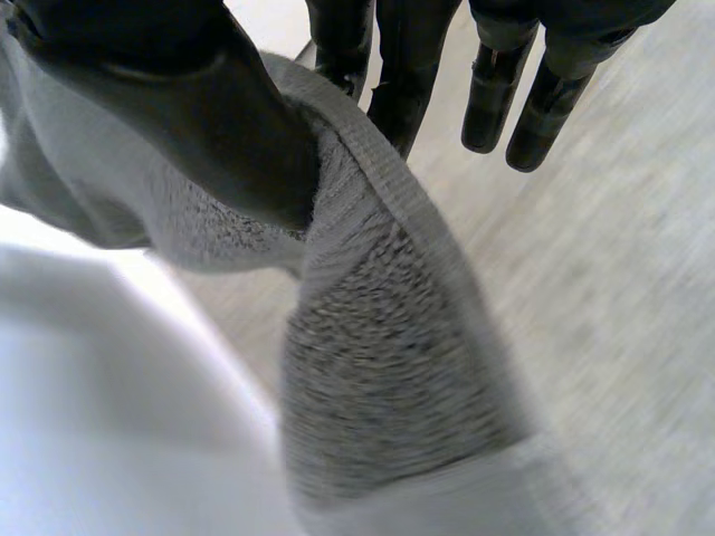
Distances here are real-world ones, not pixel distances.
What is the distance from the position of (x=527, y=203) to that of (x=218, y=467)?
0.55m

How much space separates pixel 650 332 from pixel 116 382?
652 millimetres

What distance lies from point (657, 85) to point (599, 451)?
508mm

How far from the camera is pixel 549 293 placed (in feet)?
1.98

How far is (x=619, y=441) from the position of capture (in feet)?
1.71

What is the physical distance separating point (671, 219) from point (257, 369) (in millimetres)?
665

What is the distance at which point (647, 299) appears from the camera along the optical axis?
1.806ft

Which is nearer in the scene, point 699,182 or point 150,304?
point 699,182

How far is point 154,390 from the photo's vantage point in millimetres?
555

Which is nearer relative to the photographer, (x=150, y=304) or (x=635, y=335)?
(x=635, y=335)

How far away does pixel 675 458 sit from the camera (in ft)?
1.62

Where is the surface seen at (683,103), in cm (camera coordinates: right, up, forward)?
(45.2, 22.1, 59.8)

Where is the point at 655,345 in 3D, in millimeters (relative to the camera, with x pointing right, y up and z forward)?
(369, -99, 533)

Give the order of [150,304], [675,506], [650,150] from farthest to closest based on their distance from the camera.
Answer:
[150,304]
[650,150]
[675,506]

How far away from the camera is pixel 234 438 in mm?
583

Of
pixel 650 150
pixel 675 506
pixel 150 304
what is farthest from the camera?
pixel 150 304

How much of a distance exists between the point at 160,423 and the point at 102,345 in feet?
0.45

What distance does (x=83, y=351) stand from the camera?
526mm

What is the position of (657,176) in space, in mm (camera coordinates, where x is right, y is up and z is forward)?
(408, 118, 586)

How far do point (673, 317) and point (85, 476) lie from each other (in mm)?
665

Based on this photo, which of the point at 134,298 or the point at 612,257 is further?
the point at 134,298

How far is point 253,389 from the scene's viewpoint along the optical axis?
73.2cm

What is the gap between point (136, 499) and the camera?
41.2 centimetres
